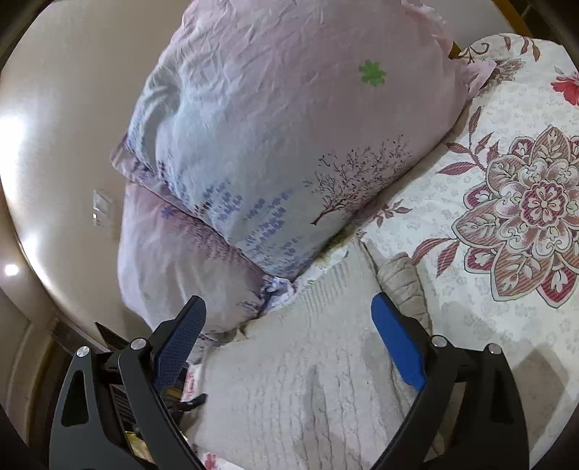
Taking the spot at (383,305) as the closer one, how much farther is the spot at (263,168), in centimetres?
The spot at (263,168) sits 7.8 cm further back.

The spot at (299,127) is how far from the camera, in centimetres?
The camera is 14.6 cm from the spot at (299,127).

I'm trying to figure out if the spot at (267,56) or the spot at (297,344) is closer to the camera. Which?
The spot at (267,56) is closer to the camera.

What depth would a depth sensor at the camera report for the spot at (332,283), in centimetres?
Approximately 17.8 cm.

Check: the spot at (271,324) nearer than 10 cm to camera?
no

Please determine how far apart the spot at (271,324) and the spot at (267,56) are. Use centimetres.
Roughly 25.0 cm.

